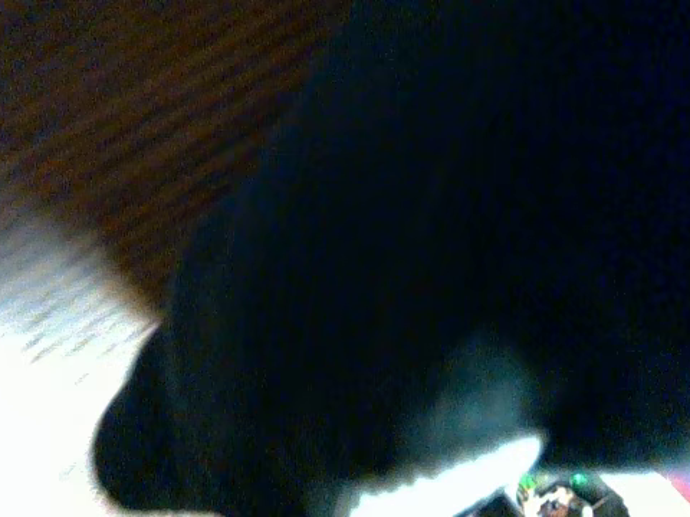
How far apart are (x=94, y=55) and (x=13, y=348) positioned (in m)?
0.037

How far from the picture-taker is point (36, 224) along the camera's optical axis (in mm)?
46

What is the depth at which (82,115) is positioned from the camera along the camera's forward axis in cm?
4.1

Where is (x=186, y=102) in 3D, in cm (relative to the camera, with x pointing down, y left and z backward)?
(-1.5, 1.6, -4.6)

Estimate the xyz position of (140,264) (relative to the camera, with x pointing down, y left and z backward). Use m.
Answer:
(0.001, 0.025, -0.055)

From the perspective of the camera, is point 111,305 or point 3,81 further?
point 111,305

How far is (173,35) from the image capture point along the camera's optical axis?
1.61 inches

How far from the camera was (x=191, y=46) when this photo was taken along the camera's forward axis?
4.2 cm

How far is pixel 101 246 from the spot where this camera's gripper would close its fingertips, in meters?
0.061

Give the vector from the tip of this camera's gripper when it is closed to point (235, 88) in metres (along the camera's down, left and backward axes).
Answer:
(-0.051, 0.007, 0.048)

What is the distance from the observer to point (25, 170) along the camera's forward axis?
1.65 inches

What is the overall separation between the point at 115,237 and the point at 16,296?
0.041 ft

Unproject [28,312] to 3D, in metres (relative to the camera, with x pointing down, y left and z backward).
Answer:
(0.006, 0.036, -0.052)

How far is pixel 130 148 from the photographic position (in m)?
0.046

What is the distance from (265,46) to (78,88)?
18mm

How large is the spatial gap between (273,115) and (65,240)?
0.026 metres

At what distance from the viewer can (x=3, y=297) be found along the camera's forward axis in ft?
0.161

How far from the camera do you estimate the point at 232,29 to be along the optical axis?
0.142ft

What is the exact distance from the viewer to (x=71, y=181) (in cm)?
4.5
